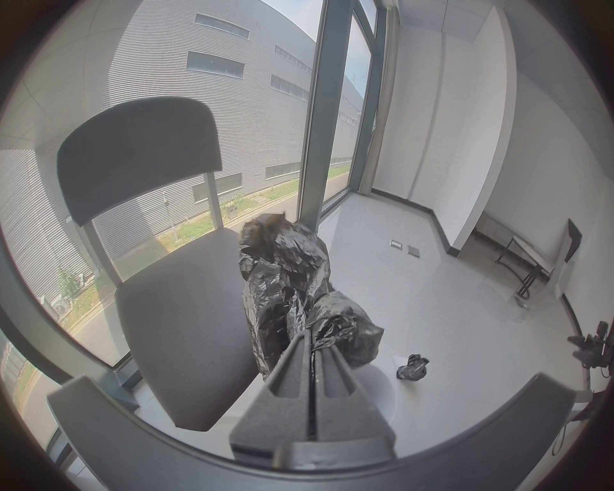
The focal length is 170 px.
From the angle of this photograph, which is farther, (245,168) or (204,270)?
(245,168)

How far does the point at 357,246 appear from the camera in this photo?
4.208ft

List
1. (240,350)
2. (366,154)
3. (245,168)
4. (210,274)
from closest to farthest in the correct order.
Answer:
(240,350)
(210,274)
(245,168)
(366,154)

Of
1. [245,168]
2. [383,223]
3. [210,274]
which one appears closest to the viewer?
[210,274]

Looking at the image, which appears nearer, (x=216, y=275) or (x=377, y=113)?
(x=216, y=275)

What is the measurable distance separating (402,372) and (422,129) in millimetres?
2849

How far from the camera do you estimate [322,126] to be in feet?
2.94

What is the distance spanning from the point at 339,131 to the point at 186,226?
160.5cm

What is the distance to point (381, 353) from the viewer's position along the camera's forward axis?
627 millimetres

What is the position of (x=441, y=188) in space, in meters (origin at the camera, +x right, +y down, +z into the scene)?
(2.105, -0.893, 2.053)

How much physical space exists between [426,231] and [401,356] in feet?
5.46

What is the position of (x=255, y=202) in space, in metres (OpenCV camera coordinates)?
(-0.269, -0.228, 0.838)

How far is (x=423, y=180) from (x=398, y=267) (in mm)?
1932

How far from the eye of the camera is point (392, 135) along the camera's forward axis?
2.01 metres

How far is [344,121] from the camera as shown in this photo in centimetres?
143.0

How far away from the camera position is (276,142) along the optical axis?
78.7cm

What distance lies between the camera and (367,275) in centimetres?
102.9

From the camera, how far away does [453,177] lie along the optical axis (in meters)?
1.68

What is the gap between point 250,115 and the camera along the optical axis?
57.2cm

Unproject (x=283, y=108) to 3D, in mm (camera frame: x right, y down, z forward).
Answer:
(-120, -724, 711)

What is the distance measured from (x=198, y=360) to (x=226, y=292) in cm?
13.5

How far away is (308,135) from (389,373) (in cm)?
138.1
